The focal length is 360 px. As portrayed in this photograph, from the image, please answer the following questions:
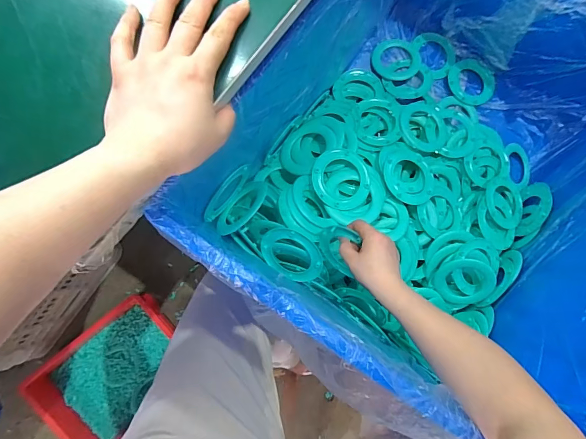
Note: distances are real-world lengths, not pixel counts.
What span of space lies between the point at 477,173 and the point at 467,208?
0.259ft

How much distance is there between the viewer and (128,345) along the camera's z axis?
0.979 metres

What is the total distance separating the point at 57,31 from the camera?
0.318 meters

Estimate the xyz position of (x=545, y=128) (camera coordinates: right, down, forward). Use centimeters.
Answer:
(55.7, -20.2, 74.6)

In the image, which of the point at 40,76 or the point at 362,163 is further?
the point at 362,163

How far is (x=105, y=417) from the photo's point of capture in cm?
95.0

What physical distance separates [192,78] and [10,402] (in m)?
1.067

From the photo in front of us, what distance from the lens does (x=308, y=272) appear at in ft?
1.938

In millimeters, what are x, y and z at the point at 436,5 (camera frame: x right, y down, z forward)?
(305, -455, 741)

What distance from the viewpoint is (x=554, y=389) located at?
1.358 feet

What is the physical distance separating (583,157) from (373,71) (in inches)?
17.96

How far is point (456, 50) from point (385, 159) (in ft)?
1.200

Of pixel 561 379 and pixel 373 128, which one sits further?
pixel 373 128

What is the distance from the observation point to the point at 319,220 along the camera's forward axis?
607 millimetres

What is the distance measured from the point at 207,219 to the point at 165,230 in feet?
0.616

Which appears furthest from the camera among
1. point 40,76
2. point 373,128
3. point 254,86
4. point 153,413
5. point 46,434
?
point 46,434

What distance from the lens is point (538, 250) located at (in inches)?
23.80

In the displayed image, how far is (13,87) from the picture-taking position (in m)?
0.315

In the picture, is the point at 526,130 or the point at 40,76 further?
the point at 526,130

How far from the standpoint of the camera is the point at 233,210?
61.7 cm

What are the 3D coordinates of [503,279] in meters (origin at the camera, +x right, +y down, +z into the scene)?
(0.377, 0.107, 0.612)

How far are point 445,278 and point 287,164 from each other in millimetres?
367

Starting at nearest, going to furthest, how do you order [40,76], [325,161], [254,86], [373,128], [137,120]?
[137,120], [40,76], [254,86], [325,161], [373,128]
